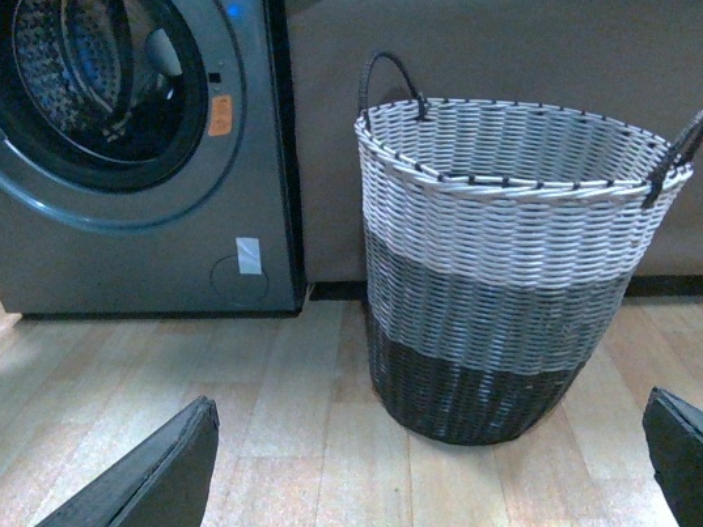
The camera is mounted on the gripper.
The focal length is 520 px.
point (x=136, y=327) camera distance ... 103.9 cm.
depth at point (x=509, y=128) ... 84.2 cm.
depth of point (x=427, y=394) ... 72.5 cm.
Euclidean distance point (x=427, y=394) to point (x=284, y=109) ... 50.4 cm.
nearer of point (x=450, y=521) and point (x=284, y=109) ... Point (x=450, y=521).
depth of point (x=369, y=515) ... 64.8 cm.
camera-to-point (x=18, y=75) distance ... 89.0 cm.
